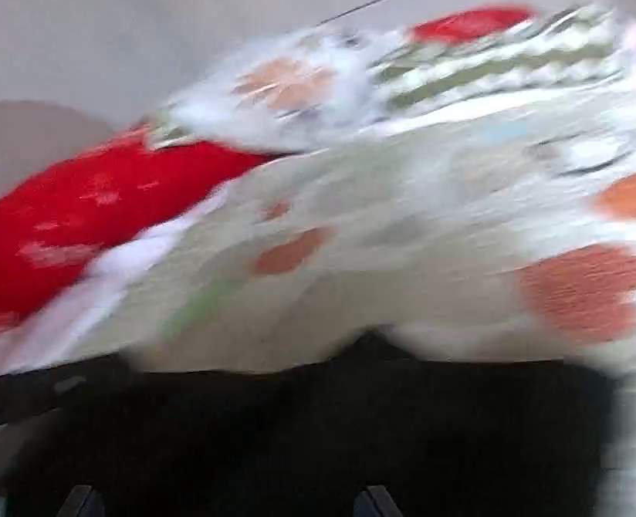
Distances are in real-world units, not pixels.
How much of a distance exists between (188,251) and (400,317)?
418 millimetres

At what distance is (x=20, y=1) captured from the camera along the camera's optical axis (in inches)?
66.04

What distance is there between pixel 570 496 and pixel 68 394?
0.202 m

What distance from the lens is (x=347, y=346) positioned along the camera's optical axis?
10.00 inches

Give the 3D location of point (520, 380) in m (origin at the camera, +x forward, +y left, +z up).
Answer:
(0.191, -0.090, -0.048)

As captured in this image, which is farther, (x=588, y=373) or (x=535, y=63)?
(x=535, y=63)

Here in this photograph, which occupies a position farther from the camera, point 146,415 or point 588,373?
point 146,415

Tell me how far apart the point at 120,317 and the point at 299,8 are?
203.6 centimetres

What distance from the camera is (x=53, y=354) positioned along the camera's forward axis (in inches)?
22.29

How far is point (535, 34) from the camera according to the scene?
0.601m

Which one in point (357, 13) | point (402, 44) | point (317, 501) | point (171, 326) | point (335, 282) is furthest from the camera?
point (357, 13)

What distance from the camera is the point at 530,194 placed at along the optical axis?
1.218 ft

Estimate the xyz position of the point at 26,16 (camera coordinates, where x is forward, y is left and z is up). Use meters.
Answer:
(1.699, 1.209, 1.212)

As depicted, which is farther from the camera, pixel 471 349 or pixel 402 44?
pixel 402 44

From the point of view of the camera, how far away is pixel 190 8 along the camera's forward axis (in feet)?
7.491

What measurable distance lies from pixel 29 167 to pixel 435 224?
178.3 centimetres

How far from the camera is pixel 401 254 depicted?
0.386m

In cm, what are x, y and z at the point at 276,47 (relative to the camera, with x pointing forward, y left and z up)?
(93.7, 6.5, 44.9)

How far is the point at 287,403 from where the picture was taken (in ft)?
0.750

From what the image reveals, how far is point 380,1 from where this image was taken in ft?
6.413

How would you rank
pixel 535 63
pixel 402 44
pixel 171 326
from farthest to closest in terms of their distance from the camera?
1. pixel 402 44
2. pixel 535 63
3. pixel 171 326

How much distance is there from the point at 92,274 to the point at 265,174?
1.326ft

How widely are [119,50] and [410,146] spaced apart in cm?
206.2
